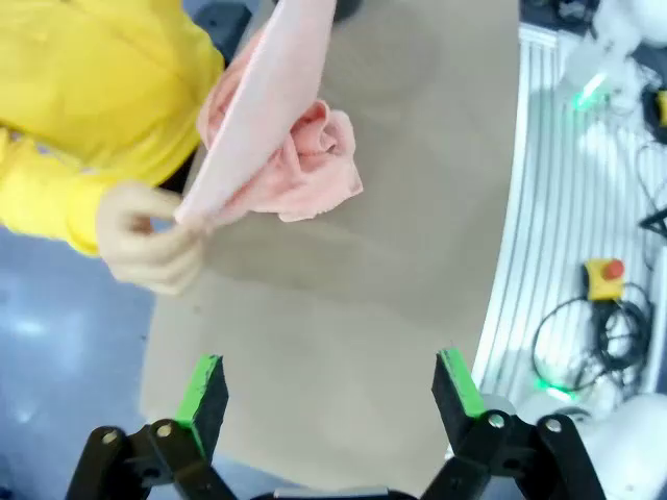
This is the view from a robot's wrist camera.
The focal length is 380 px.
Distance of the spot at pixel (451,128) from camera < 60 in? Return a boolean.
true
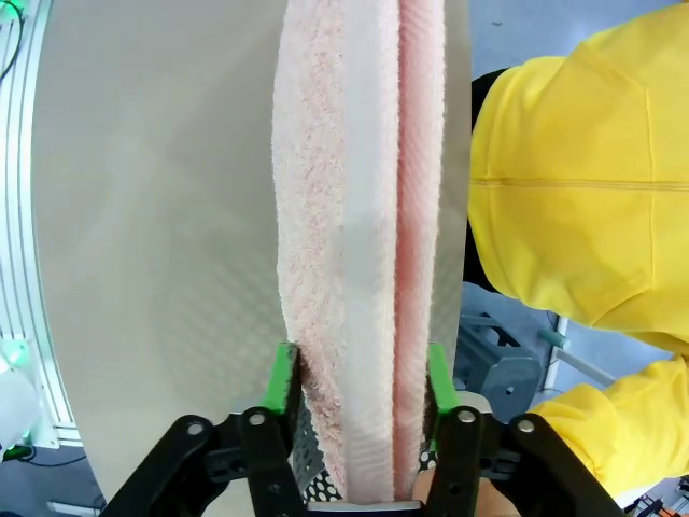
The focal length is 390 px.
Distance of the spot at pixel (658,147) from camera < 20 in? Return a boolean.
true
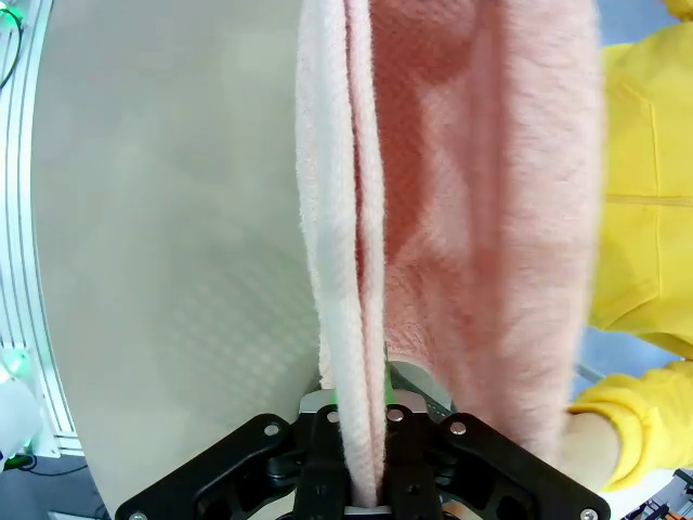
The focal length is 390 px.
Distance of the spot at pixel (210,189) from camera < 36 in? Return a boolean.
true
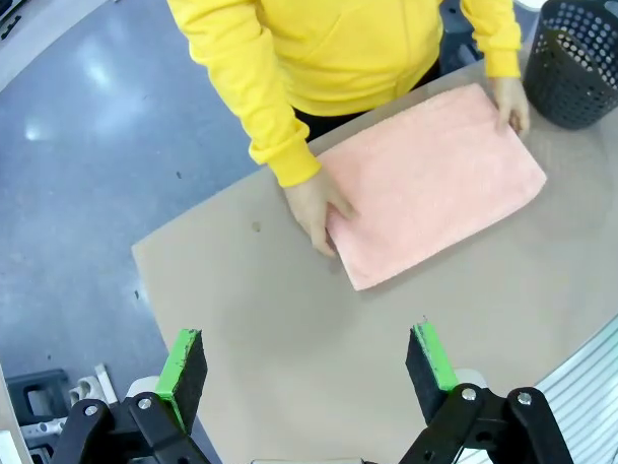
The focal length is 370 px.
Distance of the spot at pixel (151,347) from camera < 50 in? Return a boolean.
false
